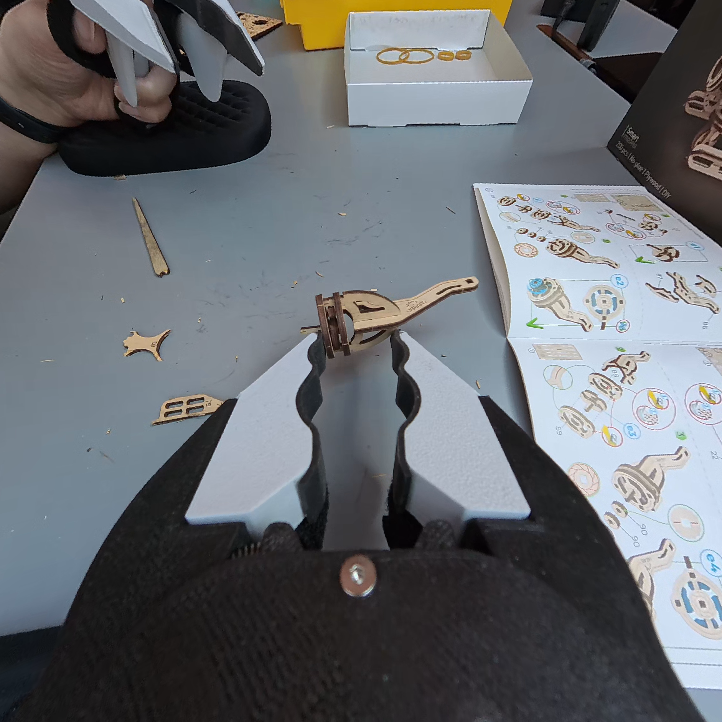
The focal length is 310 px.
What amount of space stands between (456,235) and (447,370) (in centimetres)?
16.5

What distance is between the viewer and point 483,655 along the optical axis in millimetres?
42

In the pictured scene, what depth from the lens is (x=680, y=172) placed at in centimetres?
22.4

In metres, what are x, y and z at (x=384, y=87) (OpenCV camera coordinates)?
(0.022, -0.246, 0.278)

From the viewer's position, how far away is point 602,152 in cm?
27.8

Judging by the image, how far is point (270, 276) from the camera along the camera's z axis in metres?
0.22

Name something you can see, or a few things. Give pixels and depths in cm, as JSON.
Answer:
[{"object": "small wooden sub-assembly", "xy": [362, 315], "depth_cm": 13.6}, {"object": "grey table", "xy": [254, 239], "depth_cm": 23.3}, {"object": "white box", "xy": [434, 104], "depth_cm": 28.9}, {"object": "open instruction booklet", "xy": [613, 351], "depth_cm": 17.7}, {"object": "long spike", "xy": [149, 235], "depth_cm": 23.0}]

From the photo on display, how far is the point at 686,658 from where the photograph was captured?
0.12 m

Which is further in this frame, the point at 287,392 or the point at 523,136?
the point at 523,136

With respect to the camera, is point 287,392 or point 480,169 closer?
point 287,392

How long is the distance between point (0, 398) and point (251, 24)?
1.785ft

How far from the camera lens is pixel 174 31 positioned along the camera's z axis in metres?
0.21

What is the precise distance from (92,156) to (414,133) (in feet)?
0.93

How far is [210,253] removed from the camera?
0.23m

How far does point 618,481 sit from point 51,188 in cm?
45.2

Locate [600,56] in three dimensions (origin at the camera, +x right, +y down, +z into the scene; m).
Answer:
(0.295, -0.373, 0.376)

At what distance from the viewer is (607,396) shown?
0.526 feet

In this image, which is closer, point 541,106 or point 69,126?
point 69,126
